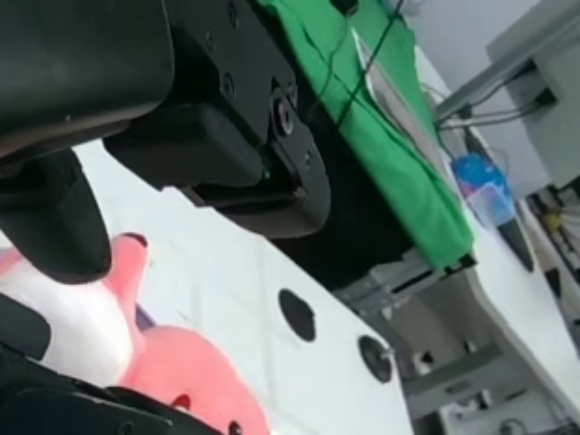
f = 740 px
Input: Length of the straight line joining the spot at (432, 8) and the spot at (460, 426)?
A) 151 cm
B) 462 cm
C) 264 cm
D) 86 cm
Output: A
Input: Is the spot at (460, 426) in excess of 200 cm from the lens?
A) No
B) Yes
Output: B
Input: Can you tell how far the spot at (556, 434) is from the camera?
A) 172 cm
B) 262 cm
Output: B
